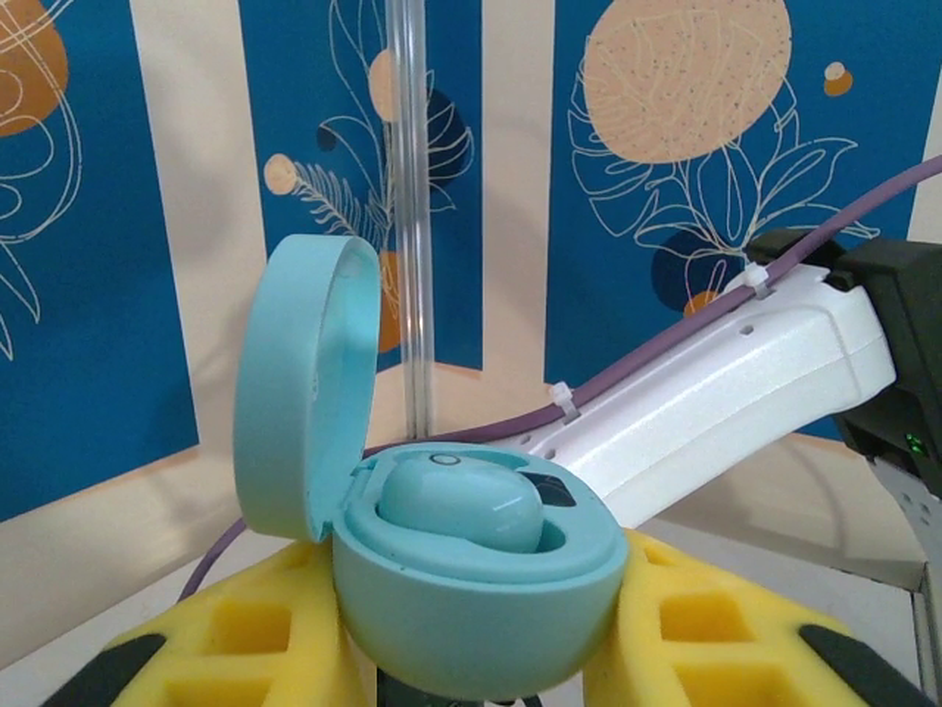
I'm curious how long the seated earbud is. [centimetres] Roughly is fine. Just the number.
=> 2
Report the point-to-point distance between the light blue charging case located at [465, 619] and the lid located at [312, 338]. [centimetres] Roughly is fine. Just the number.
=> 3
